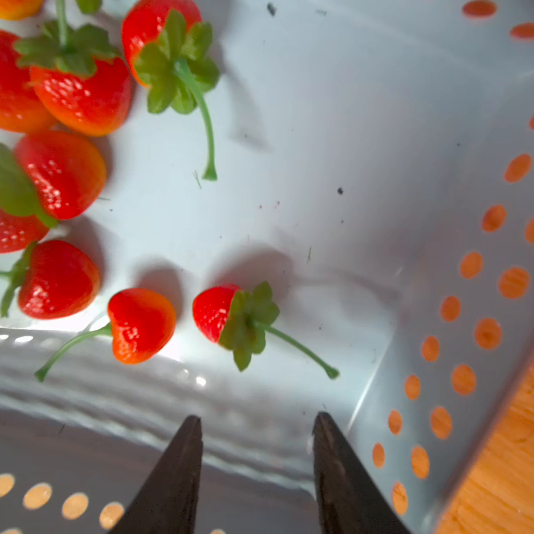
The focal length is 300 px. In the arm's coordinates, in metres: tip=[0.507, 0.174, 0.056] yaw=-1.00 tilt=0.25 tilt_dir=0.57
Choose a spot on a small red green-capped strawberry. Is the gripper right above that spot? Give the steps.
Small red green-capped strawberry: at (234, 314)
Where the gripper would land: (262, 370)
Error right in the picture ≈ -0.011 m
Error up in the picture ≈ 0.032 m
Picture right, in the arm's axes = (cos(yaw), sin(yaw)) = (cos(-1.00), sin(-1.00)) = (0.540, -0.841)
Picture up, in the arm's axes = (-sin(yaw), cos(yaw)) = (0.841, 0.540)
Move = error right × picture right + error up × picture up = -0.011 × (0.540, -0.841) + 0.032 × (0.841, 0.540) = (0.021, 0.027) m
New position = tip + move = (0.507, 0.174) + (0.021, 0.027) = (0.528, 0.201) m
Distance to move = √(0.021² + 0.027²) = 0.034 m
Lined up (within 0.02 m)? 0.034 ≥ 0.02, so no
